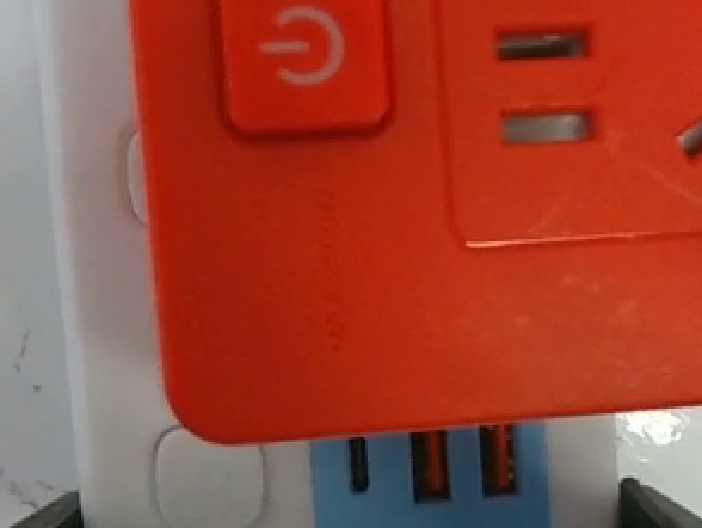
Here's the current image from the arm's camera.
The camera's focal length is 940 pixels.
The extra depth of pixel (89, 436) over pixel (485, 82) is 3.1 centimetres.
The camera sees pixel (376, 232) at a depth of 9.3 centimetres.
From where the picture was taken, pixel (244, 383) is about 9.3 centimetres away.
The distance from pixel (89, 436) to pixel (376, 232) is 5.6 centimetres.
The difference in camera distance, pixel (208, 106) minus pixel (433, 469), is -3.4 centimetres.
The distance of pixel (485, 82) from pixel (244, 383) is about 3.8 centimetres.
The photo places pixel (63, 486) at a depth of 15.6 centimetres.
